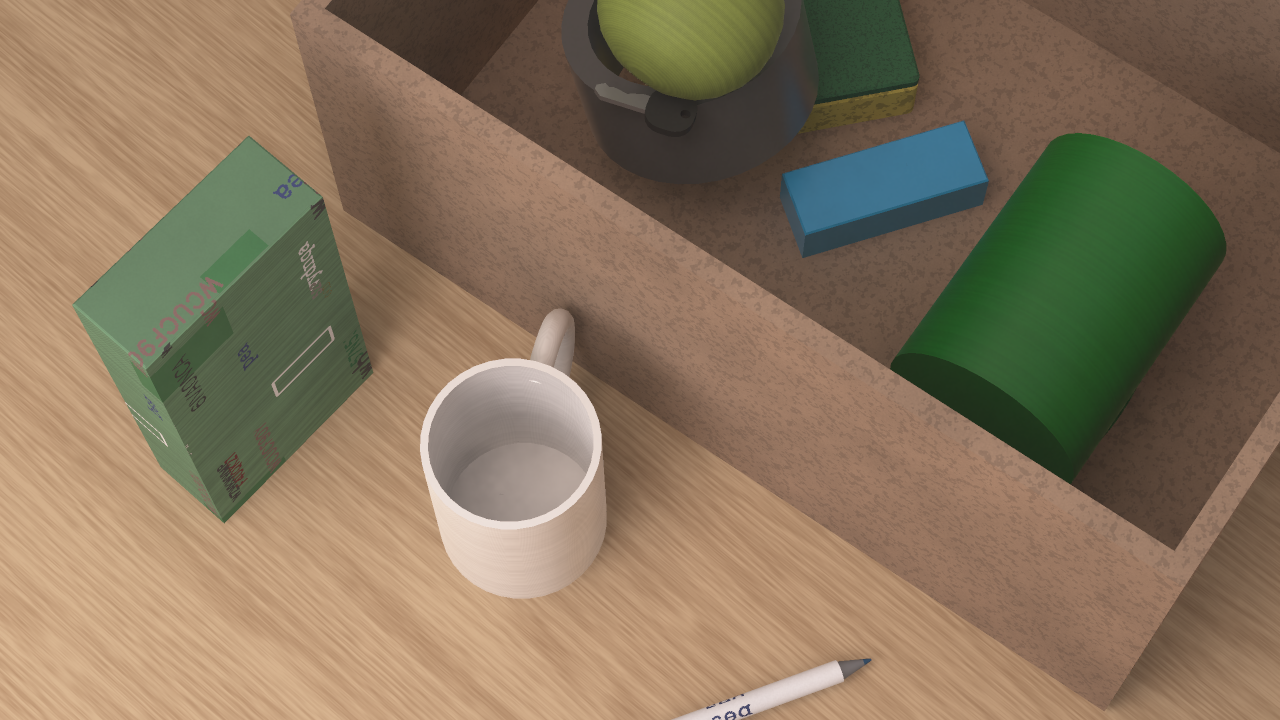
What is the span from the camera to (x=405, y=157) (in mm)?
1003

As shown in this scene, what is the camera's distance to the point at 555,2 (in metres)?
1.143

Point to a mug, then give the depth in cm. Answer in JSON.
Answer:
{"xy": [1067, 300], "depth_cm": 96.8}

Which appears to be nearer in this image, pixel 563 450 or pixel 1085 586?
pixel 1085 586

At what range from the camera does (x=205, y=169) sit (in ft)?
3.666

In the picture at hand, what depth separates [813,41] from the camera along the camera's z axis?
1.098 m

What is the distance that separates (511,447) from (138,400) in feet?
0.548

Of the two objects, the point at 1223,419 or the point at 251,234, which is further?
the point at 1223,419

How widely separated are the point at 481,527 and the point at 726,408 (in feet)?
0.366

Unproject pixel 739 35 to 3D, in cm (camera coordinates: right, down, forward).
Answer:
(3.7, -12.0, 96.1)

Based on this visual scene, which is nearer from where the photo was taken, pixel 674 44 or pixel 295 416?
pixel 674 44

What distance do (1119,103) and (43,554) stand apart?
0.492 metres

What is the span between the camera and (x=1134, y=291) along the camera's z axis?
976mm

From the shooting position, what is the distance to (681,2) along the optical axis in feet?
3.128

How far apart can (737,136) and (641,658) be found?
0.693ft

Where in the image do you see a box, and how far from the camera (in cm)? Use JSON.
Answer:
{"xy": [231, 328], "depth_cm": 93.4}

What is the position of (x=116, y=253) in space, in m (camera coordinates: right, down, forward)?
(-0.222, -0.045, 1.103)

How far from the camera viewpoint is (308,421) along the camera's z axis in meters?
1.058

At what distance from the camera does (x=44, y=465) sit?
106.8 centimetres
